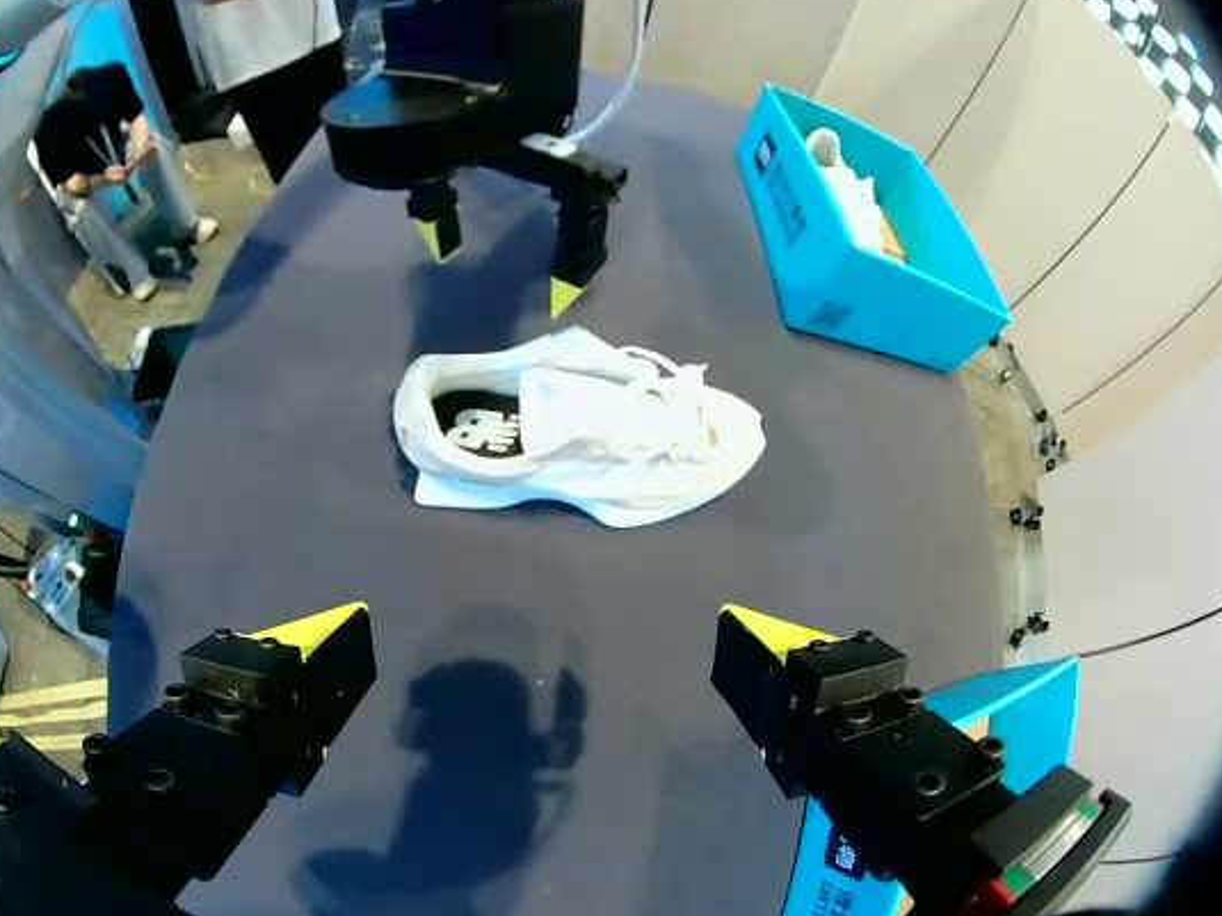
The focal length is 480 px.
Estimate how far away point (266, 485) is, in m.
0.359
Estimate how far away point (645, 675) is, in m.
0.331
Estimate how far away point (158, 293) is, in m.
1.309
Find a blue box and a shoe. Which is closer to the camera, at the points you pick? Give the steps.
Blue box: at (928, 309), depth ~ 40.1 cm
Shoe: at (542, 442), depth ~ 31.3 cm
Depths: 31.3 < 40.1
Closer: shoe
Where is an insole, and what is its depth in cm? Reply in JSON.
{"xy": [476, 419], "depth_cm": 35.3}
